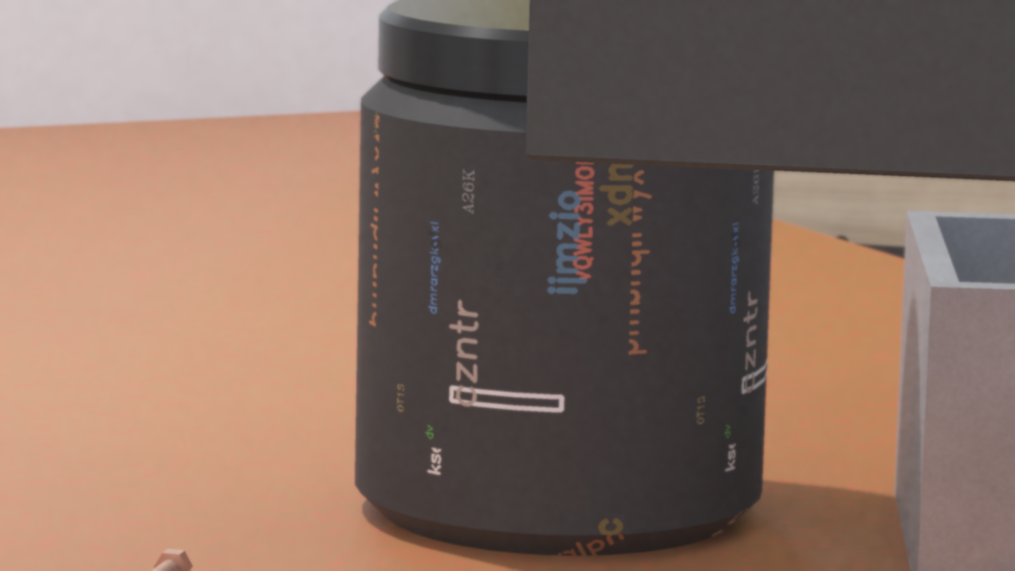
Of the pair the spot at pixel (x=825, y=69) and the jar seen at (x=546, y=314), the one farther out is the jar seen at (x=546, y=314).
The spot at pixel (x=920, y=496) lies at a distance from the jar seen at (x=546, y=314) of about 8.4 centimetres.
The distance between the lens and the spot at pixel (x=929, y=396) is 72.3 centimetres.
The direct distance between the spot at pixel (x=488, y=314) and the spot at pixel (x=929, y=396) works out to 9.2 centimetres.
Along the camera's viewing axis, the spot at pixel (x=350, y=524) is 77.9 centimetres out.
